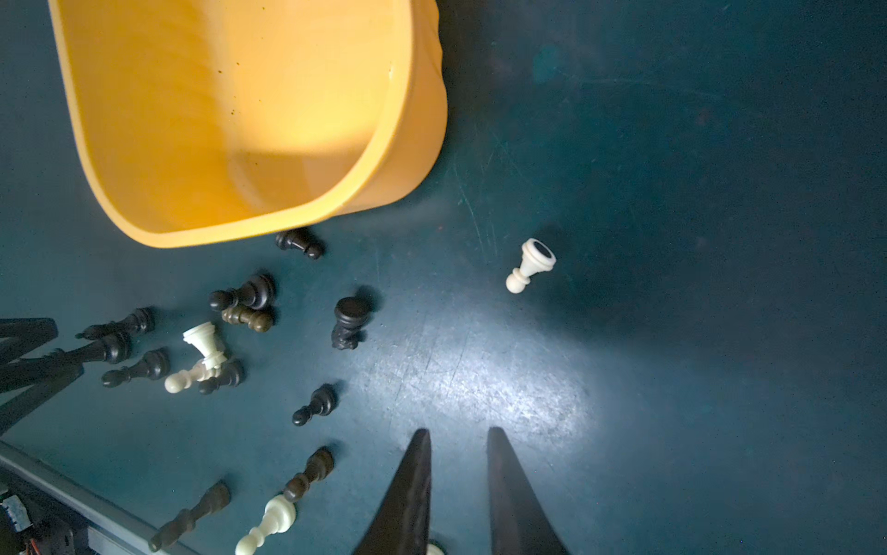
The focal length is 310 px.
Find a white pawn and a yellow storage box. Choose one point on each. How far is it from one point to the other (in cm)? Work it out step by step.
White pawn: pixel (537, 261), depth ≈ 13.8 cm
Yellow storage box: pixel (260, 116), depth ≈ 18.5 cm
Difference in the image plane ≈ 17.2 cm
Depth difference = 18.5 − 13.8 = 4.7 cm
Total distance = √(difference in the image plane² + depth difference²) = √(17.2² + 4.7²) = 17.8 cm
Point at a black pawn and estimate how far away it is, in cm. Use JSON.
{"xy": [325, 401], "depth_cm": 18.9}
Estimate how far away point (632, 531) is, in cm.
14.7
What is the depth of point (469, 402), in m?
0.167
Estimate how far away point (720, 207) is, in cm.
12.5
